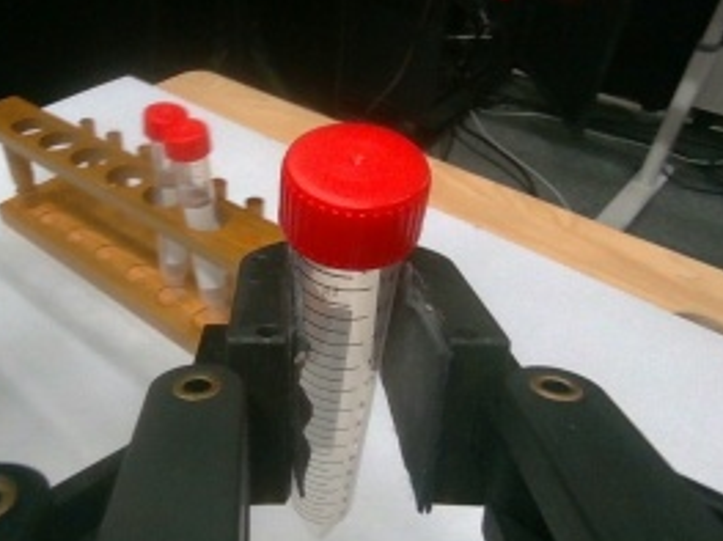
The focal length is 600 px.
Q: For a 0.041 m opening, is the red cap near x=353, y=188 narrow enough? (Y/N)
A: Y
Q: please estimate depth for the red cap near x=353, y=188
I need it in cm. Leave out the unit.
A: 6.8
